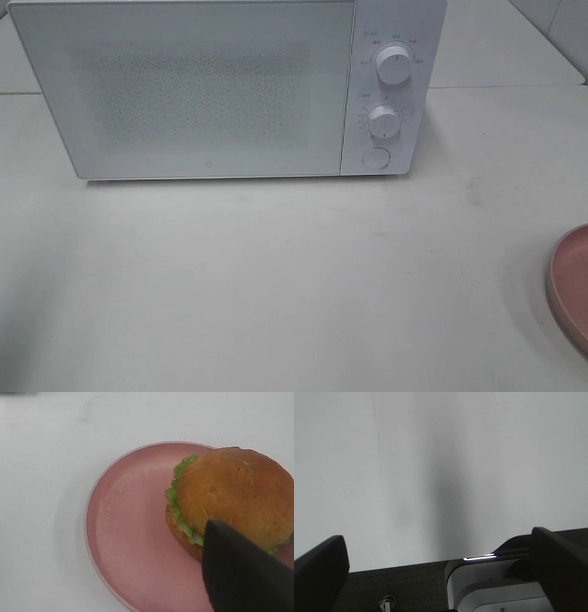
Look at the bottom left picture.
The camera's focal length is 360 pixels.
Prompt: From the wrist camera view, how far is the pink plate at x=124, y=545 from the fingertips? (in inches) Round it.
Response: 10 in

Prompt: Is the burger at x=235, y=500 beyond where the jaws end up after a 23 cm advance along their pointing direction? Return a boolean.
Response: False

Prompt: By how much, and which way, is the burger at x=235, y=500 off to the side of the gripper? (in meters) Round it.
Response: Right: 0.11 m

